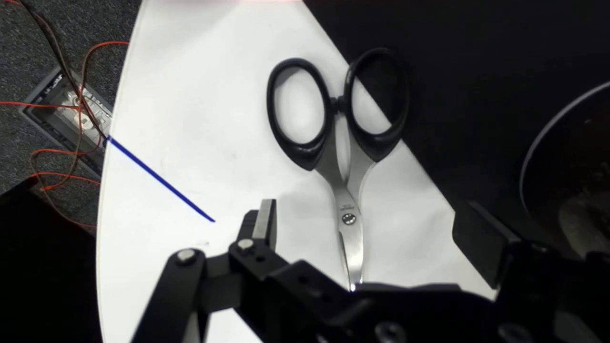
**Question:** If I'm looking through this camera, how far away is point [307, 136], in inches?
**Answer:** 6.0 inches

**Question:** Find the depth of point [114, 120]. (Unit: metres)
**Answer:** 0.149 metres

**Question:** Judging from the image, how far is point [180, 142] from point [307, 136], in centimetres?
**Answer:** 6.0 centimetres

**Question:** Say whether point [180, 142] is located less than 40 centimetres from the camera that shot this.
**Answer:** Yes

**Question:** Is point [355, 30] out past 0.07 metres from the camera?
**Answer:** Yes

